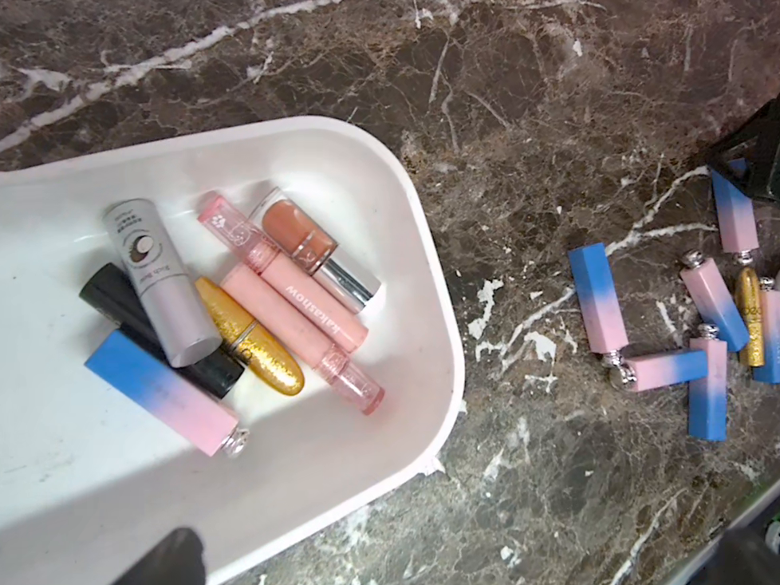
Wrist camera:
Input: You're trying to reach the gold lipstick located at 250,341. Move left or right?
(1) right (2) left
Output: 2
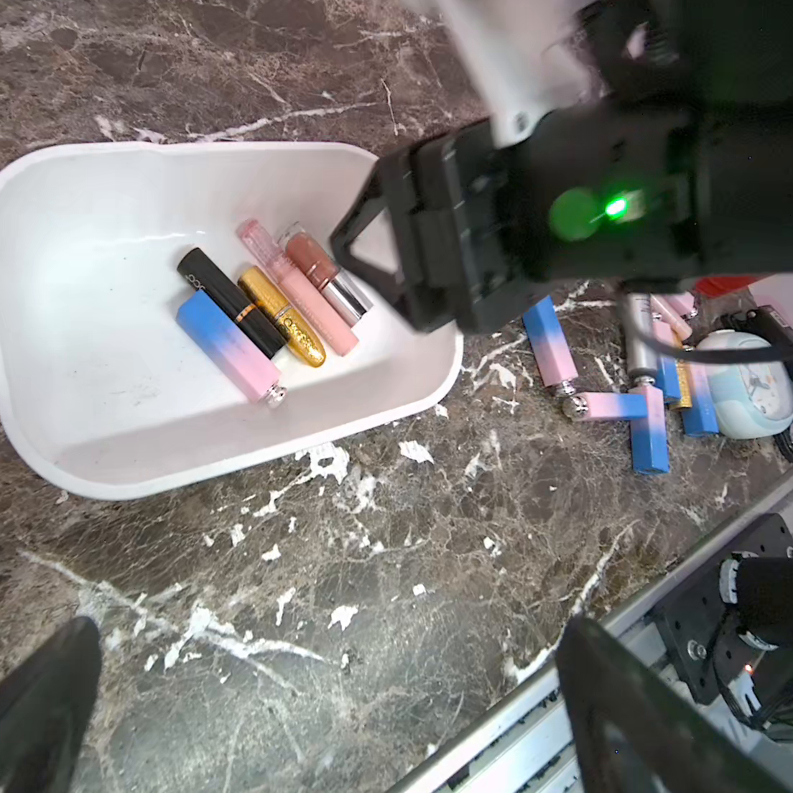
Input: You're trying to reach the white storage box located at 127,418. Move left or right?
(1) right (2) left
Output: 2
